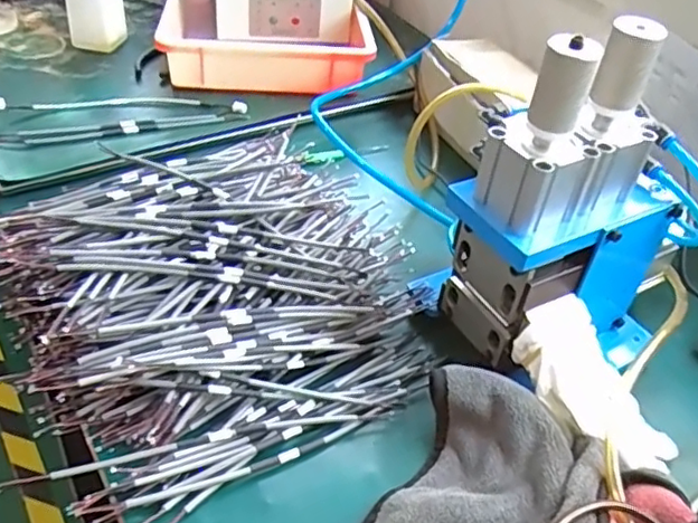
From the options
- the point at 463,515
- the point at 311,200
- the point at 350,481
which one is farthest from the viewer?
the point at 311,200

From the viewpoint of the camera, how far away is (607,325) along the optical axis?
53.9 cm

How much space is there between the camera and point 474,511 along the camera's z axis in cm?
40.0

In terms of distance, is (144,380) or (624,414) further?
(624,414)

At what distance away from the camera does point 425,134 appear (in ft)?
2.416

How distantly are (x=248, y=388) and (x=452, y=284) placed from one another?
0.174 m

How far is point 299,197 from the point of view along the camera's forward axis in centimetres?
54.5

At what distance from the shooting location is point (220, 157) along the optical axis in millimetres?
644

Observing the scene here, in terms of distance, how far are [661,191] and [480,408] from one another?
0.202 metres

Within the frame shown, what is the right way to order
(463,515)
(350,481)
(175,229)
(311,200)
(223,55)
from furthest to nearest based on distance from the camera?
(223,55) > (311,200) > (175,229) > (350,481) > (463,515)

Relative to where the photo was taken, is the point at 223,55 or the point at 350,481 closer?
the point at 350,481

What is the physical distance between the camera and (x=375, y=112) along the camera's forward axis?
80.3 centimetres

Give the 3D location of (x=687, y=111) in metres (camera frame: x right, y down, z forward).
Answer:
(0.344, -0.153, 0.672)

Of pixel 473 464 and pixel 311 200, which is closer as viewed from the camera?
pixel 473 464

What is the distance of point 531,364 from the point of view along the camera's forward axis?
45.9cm

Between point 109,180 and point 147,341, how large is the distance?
21.2 centimetres

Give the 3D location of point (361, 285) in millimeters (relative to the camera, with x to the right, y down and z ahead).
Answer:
(10, 19, 526)

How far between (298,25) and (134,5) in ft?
0.848

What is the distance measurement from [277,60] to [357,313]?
1.203 feet

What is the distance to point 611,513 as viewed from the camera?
1.269 feet

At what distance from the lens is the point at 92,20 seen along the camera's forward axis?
800 millimetres

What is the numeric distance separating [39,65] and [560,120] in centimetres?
63.3

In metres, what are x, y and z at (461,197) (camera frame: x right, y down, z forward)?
(0.076, -0.043, 0.448)
